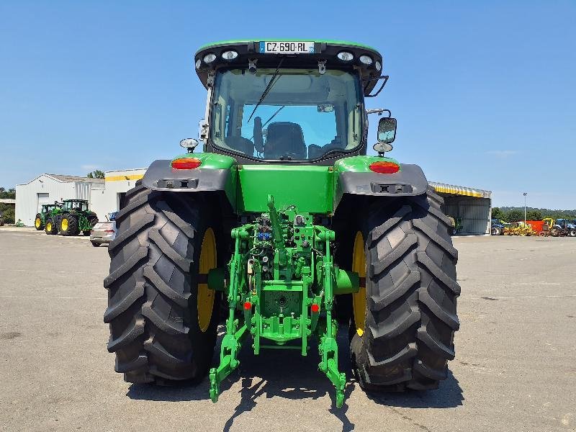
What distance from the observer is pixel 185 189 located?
142 inches

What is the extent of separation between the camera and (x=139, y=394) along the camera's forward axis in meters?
3.77

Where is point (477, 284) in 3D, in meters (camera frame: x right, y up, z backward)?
(4.52, -1.62, -11.82)

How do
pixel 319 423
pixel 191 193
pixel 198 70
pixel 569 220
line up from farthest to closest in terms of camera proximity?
pixel 569 220 > pixel 198 70 > pixel 191 193 > pixel 319 423

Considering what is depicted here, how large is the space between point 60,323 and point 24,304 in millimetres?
1827

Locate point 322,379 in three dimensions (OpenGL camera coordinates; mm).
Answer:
(293, -1367, -4160)

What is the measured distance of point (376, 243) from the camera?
11.8 feet

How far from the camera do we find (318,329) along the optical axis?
3672mm

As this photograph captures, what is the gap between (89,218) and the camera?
33.5m

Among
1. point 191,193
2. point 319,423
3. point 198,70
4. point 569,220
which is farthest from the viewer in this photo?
point 569,220

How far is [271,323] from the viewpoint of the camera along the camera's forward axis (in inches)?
138

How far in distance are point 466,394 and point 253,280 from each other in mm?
1934

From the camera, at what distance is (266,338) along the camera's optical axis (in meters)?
3.51

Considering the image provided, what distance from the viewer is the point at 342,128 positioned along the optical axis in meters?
4.87

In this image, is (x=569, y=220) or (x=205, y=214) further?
(x=569, y=220)

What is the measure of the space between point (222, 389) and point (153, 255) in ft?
3.92

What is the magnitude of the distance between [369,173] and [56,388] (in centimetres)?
298

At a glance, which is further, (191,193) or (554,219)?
(554,219)

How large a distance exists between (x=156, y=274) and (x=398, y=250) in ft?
5.59

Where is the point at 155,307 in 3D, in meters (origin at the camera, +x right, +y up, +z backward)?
(-0.93, -0.63, -3.46)

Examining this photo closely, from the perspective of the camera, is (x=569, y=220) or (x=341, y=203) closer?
(x=341, y=203)

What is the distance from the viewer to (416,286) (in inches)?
133

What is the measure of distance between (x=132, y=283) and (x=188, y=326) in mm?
507
